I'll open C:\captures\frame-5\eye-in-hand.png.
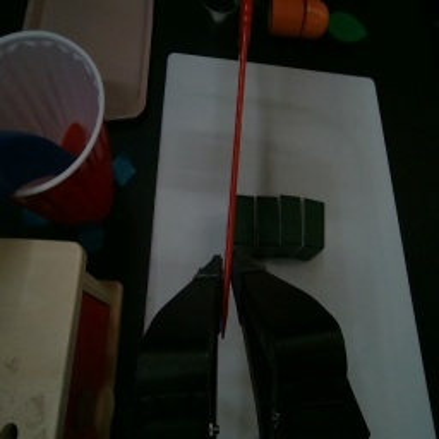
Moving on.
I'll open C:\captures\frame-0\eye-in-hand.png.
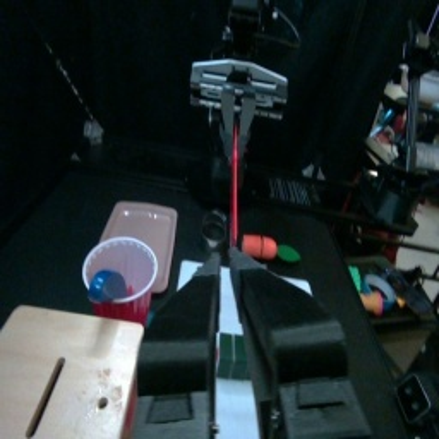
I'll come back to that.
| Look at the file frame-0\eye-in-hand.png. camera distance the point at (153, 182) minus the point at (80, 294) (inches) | 12 |
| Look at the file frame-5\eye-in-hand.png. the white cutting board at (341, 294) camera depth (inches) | 10 |
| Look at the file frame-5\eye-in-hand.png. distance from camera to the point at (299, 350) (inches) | 3 |
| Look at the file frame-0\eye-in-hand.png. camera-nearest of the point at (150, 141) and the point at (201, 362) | point at (201, 362) |
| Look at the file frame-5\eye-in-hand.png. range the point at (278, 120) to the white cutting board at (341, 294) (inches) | 7 |
